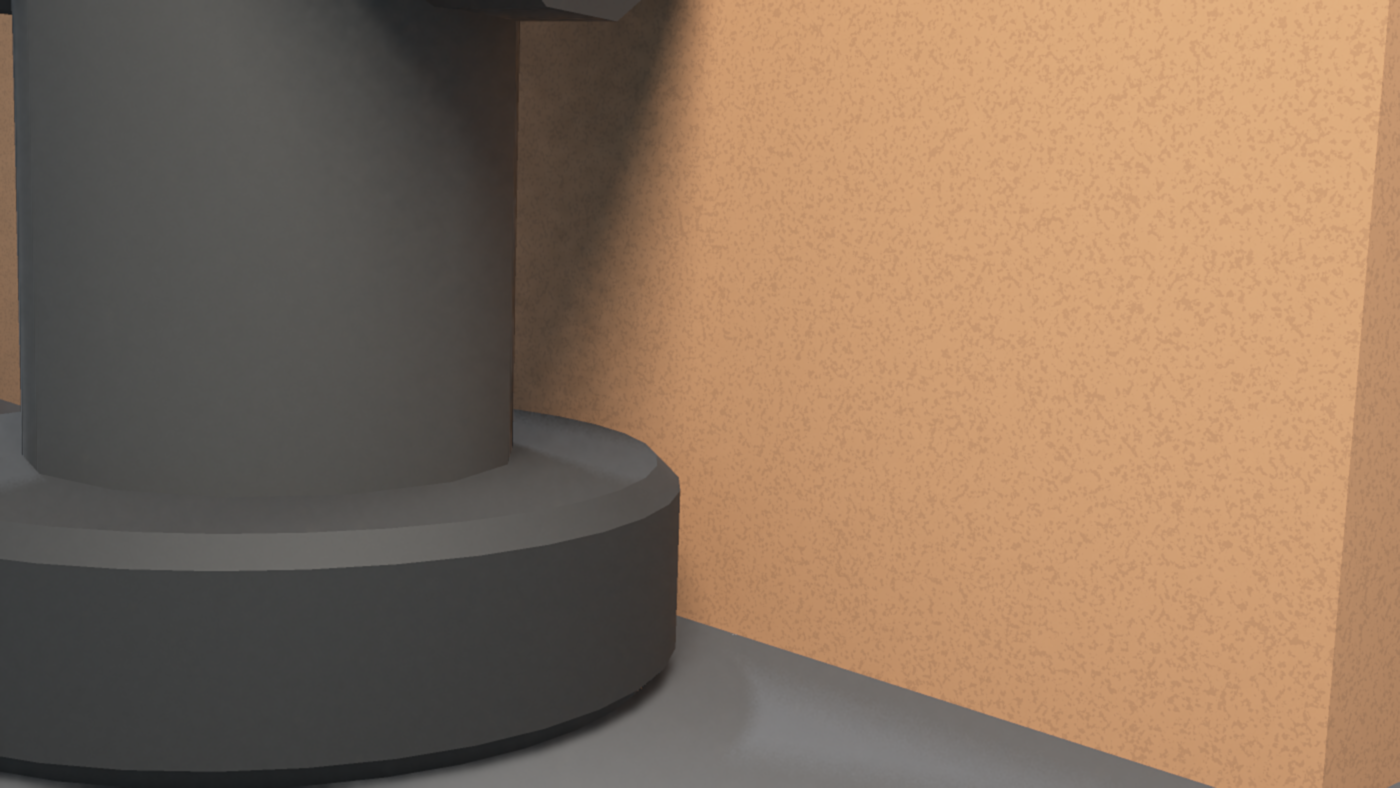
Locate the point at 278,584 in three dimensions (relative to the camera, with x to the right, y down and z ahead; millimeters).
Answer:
(-55, 25, 226)

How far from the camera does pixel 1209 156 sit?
23.9cm

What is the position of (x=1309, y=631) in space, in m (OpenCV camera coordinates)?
(0.082, 0.032, 0.233)

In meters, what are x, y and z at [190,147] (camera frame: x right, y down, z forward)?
(-0.072, -0.035, 0.245)

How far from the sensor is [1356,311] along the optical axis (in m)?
0.225

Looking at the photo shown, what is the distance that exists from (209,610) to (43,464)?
55 millimetres

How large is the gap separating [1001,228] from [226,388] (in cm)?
11.8

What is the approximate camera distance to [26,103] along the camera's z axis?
0.853 feet

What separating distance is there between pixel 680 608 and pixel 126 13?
0.481 ft

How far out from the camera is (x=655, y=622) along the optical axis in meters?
0.274

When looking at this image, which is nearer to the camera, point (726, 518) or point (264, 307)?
point (264, 307)

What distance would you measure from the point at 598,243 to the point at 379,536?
11.6 cm

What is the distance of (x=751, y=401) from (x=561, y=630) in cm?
7.3

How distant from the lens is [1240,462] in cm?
23.9

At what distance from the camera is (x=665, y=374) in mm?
325

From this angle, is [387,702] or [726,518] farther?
[726,518]

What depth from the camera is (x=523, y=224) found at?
35.3 centimetres

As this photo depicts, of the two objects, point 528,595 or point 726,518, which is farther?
point 726,518

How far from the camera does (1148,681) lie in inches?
9.93

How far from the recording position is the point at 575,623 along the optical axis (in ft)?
0.826

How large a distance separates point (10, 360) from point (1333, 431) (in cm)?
44.6
